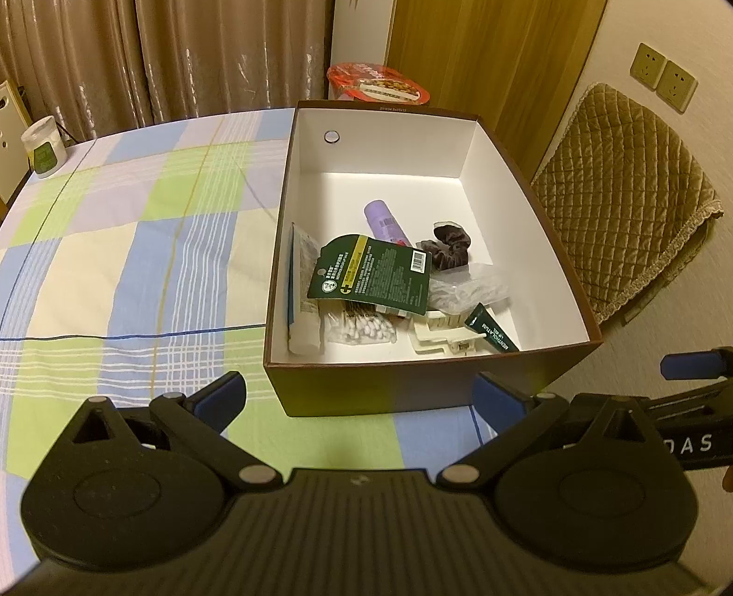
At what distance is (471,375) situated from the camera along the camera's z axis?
229 millimetres

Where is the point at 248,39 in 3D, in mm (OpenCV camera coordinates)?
(-479, -1051, 1062)

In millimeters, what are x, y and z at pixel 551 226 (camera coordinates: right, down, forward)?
(180, -69, 297)

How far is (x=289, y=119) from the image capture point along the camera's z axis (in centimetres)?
55.4

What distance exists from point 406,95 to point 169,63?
127.8cm

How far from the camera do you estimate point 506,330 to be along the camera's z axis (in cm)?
35.6

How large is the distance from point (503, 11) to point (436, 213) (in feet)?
1.640

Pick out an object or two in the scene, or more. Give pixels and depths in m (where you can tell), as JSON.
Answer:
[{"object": "brown cardboard box", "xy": [366, 390], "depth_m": 0.232}, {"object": "white jar", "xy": [44, 145]}]

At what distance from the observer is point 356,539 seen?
43 millimetres

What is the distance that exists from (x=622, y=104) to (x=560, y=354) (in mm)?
645

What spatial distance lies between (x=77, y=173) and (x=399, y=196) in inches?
22.84

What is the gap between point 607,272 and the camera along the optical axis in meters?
0.587

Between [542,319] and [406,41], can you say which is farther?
[406,41]

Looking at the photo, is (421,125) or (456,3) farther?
(456,3)

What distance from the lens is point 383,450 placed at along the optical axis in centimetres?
27.7

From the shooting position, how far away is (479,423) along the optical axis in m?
0.297

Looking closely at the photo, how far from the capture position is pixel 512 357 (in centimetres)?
20.9

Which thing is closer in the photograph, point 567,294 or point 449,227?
point 567,294
